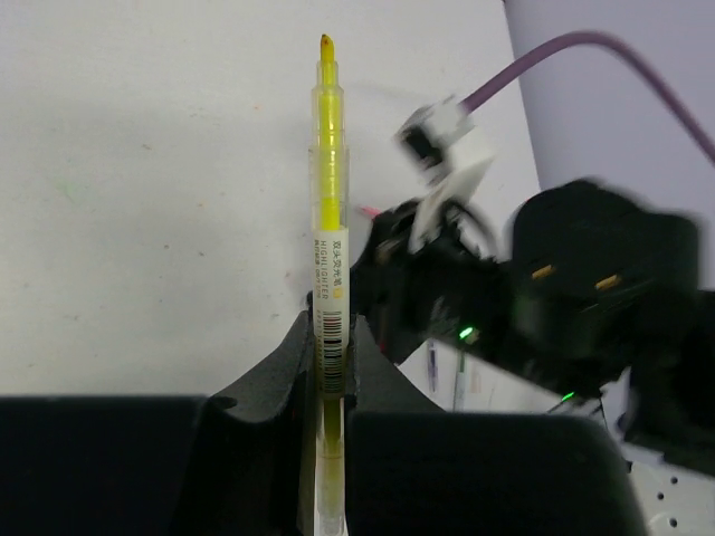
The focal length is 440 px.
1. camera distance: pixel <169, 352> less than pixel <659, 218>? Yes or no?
no
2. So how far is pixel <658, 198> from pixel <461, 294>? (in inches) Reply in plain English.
The real-world distance between pixel <658, 198> and pixel <461, 294> is approximately 22.6 inches.
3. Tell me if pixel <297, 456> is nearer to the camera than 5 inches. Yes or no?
yes
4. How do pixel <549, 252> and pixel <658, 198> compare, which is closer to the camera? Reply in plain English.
Between pixel <549, 252> and pixel <658, 198>, the lens is nearest to pixel <549, 252>.
